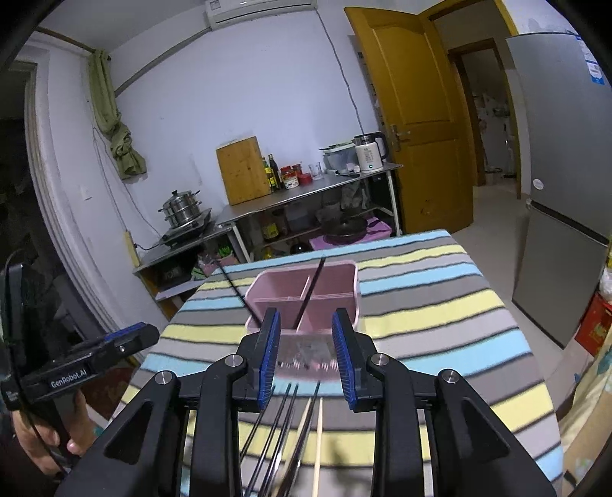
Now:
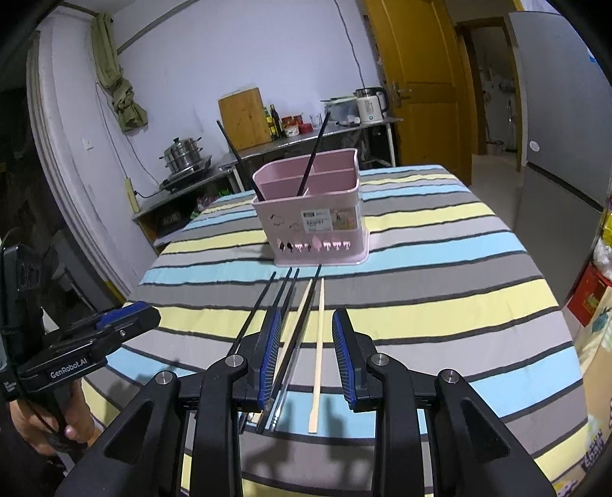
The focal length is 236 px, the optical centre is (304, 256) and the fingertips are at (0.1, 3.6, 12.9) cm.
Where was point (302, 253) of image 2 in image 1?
[301, 371]
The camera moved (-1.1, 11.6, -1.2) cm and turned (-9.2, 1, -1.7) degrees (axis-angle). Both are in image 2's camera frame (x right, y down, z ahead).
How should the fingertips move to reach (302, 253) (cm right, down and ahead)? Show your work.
Match in image 1: (301, 371)
Lens distortion: too large to triangulate
Estimated depth ≈ 34.1 cm
Right of the camera = (x - centre x) * depth / focal length = (302 - 304) * 34.1 / 236 = -0.3 cm
Down from the camera = (y - centre y) * depth / focal length = (253 - 256) * 34.1 / 236 = -0.4 cm
From the fingertips = (right, down, depth) - fingertips = (-0.3, -0.4, 34.1) - (0.1, 3.6, 12.9) = (-0.4, -4.0, 21.2) cm
Would the fingertips close on that exact spot? no
